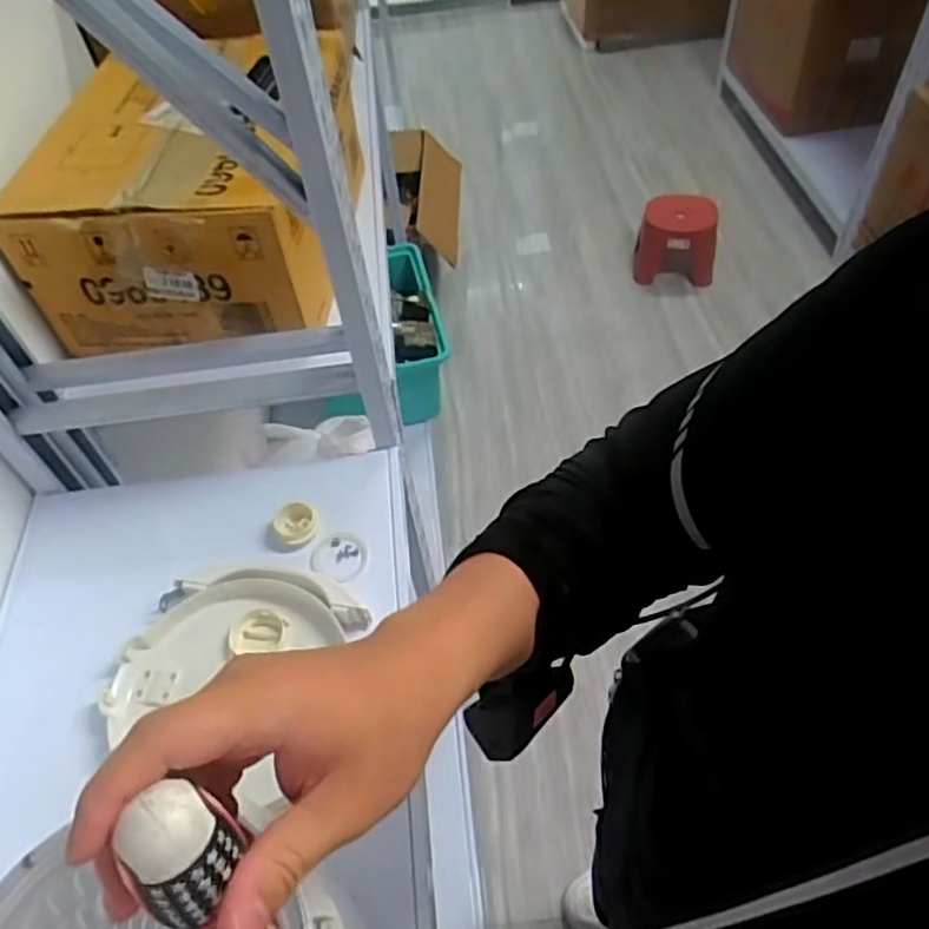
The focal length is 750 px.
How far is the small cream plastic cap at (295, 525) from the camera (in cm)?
76.7
